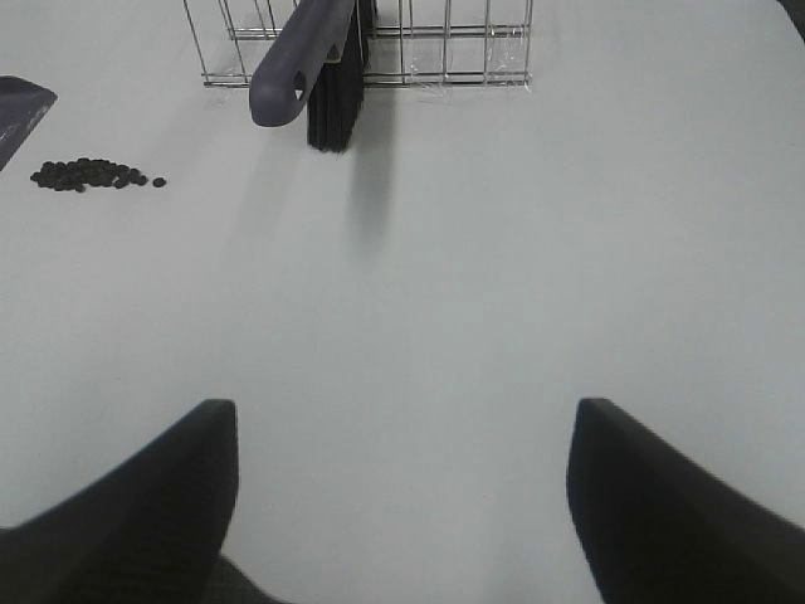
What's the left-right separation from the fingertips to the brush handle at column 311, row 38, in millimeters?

49 mm to the left

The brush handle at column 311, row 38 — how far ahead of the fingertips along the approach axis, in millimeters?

308 mm

